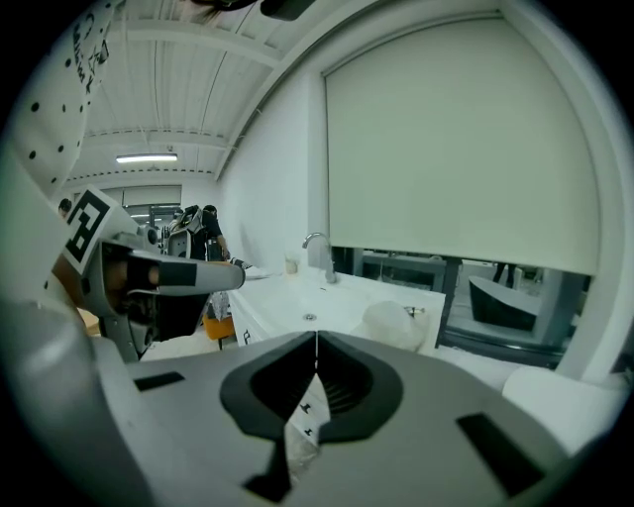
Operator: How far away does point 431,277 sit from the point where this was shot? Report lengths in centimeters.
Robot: 104.5 cm
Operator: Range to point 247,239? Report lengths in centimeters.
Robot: 189.5 cm
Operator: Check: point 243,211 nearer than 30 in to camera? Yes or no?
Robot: no
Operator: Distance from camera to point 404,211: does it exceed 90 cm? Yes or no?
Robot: no
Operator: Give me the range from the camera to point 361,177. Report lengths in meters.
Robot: 0.829 m
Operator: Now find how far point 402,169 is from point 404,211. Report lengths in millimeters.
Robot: 220 mm
